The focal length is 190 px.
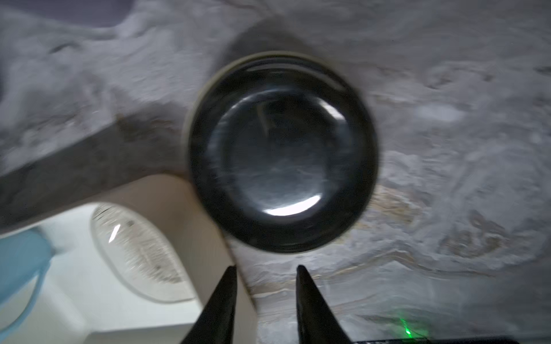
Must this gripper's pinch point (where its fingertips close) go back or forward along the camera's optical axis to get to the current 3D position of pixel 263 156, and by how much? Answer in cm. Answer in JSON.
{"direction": "forward", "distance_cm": 7.8}

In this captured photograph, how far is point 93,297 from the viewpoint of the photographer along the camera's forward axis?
0.307 meters

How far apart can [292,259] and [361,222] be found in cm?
8.7

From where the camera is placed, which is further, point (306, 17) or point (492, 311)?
point (492, 311)

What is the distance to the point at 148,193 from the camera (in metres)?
0.159

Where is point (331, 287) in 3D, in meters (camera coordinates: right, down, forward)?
(0.077, 0.132, 0.226)

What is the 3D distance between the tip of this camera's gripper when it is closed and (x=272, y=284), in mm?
169

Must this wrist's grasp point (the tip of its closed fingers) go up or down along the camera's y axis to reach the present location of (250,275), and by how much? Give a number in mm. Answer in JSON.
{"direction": "down", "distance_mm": 76}

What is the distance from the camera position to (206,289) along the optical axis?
0.163m

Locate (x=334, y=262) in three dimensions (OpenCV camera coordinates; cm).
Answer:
(7.6, 9.9, 21.3)

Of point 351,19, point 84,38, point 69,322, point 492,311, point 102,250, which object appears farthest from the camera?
point 69,322

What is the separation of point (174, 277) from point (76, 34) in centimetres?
27.2

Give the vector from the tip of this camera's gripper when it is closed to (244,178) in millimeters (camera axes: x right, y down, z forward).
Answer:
(-19, -40, 85)

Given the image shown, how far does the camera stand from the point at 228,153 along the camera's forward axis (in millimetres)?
173

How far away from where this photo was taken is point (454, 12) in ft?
0.429

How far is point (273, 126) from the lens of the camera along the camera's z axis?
0.162 m

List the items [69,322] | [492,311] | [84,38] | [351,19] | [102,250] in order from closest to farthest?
[351,19]
[84,38]
[492,311]
[102,250]
[69,322]

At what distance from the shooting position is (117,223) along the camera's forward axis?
0.244m

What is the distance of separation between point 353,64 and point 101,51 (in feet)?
0.738

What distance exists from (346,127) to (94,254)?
35.7 centimetres

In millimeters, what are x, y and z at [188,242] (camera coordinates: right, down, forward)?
(-64, 59, 159)

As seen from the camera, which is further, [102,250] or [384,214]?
[102,250]

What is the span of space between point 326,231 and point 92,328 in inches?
17.70

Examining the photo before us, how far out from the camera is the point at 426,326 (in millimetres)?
221

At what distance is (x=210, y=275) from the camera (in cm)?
17.5

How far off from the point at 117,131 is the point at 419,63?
0.281m
